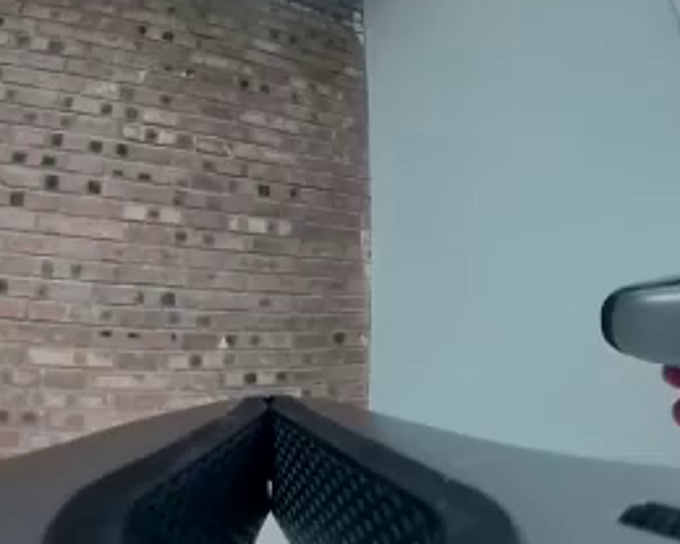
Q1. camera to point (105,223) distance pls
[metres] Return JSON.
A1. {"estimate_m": 0.93}

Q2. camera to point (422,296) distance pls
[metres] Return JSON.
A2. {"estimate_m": 1.25}

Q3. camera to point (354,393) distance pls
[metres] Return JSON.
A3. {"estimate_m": 1.36}

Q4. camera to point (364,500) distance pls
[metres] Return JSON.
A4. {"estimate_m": 0.07}

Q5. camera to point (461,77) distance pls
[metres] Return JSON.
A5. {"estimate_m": 1.13}

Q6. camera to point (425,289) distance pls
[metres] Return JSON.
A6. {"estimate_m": 1.24}

